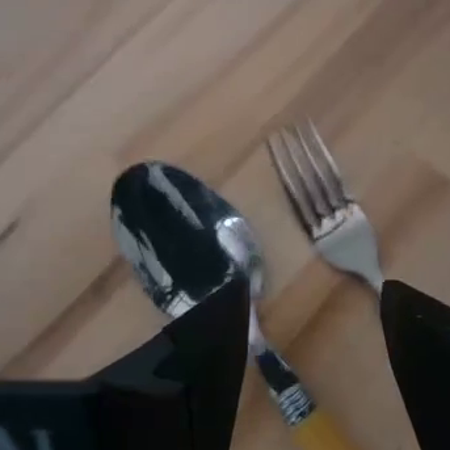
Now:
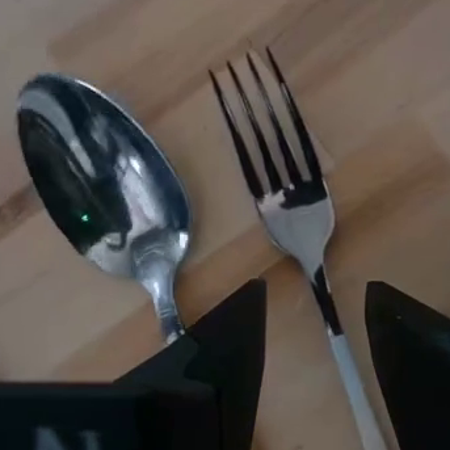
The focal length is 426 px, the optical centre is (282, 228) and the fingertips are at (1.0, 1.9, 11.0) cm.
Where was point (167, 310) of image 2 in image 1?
[259, 346]
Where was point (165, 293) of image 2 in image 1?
[255, 330]
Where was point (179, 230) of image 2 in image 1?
[251, 273]
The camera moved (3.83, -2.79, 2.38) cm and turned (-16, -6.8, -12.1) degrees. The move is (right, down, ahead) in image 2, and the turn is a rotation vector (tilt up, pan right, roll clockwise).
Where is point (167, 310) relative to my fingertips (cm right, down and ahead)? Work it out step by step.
Same point in image 1: (259, 346)
Lens distortion: small
Corrected for the turn = (259, 346) rotated by (16, 6.8, 12.1) degrees = (298, 223)
Shift in x = 298 - 167 = 131 px
Pixels from centre = 298 - 282 = 16 px
Depth = (focal length · move right - pixels from centre · move ahead) / shift = (426 · 3.83 - 16 · 2.38) / 131 = (1631.58 - 38.08) / 131 = 1593.5 / 131 = 12.2 cm
Right of the camera = (x - centre x) · depth / focal length = (167 - 282) · 12.2 / 426 = -3.3 cm
Down from the camera = (y - centre y) · depth / focal length = (310 - 228) · 12.2 / 426 = 2.3 cm
Offset = (right, down, depth) - fingertips = (-3.3, 2.3, 12.2) - (1.0, 1.9, 11.0) = (-4.3, 0.4, 1.2) cm
Is that point where the fingertips would close? maybe
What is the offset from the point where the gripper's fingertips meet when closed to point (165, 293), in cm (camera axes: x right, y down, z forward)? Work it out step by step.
Same point in image 1: (255, 330)
Lens distortion: small
Corrected for the turn = (255, 330) rotated by (16, 6.8, 12.1) degrees = (298, 207)
Shift in x = 298 - 165 = 133 px
Pixels from centre = 298 - 282 = 16 px
Depth = (focal length · move right - pixels from centre · move ahead) / shift = (426 · 3.83 - 16 · 2.38) / 133 = (1631.58 - 38.08) / 133 = 1593.5 / 133 = 12.0 cm
Right of the camera = (x - centre x) · depth / focal length = (165 - 282) · 12.0 / 426 = -3.3 cm
Down from the camera = (y - centre y) · depth / focal length = (293 - 228) · 12.0 / 426 = 1.8 cm
Offset = (right, down, depth) - fingertips = (-3.3, 1.8, 12.0) - (1.0, 1.9, 11.0) = (-4.3, -0.1, 1.0) cm
Is that point where the fingertips would close? maybe
